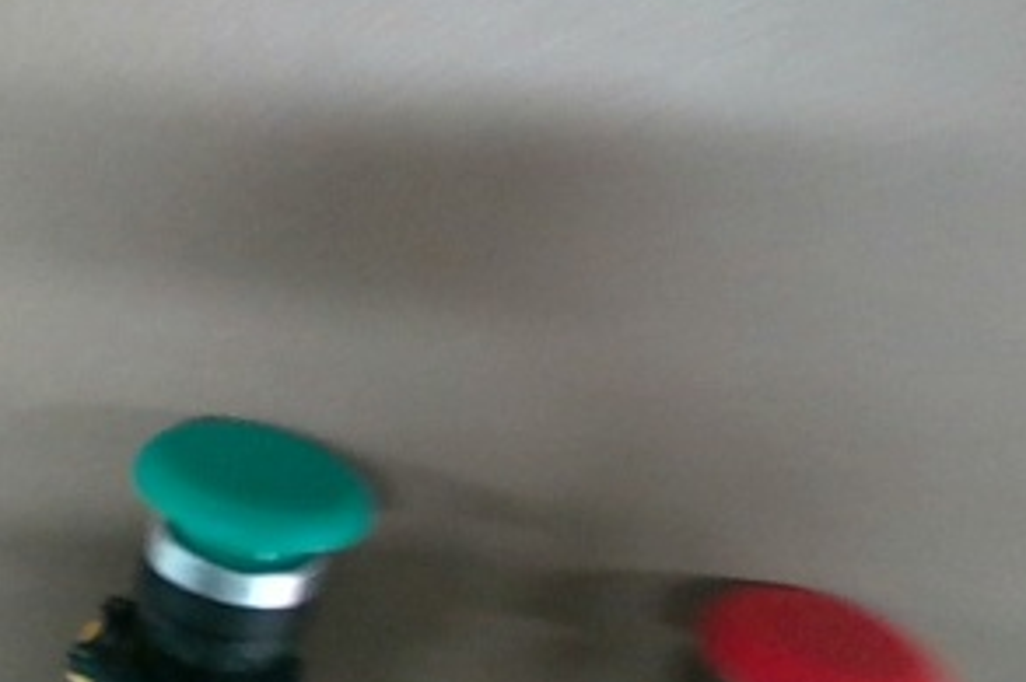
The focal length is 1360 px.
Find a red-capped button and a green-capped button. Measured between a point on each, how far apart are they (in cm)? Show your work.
Red-capped button: pixel (831, 669), depth ≈ 20.9 cm
Green-capped button: pixel (250, 494), depth ≈ 21.2 cm
Offset in the image plane ≈ 9.4 cm
Depth offset = 21.2 - 20.9 = 0.3 cm
Distance = sqrt(offset in the image plane^2 + depth offset^2) = sqrt(9.4^2 + 0.3^2) = 9.4 cm
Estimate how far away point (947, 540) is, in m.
0.23
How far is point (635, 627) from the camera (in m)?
0.23
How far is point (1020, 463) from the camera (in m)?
0.23
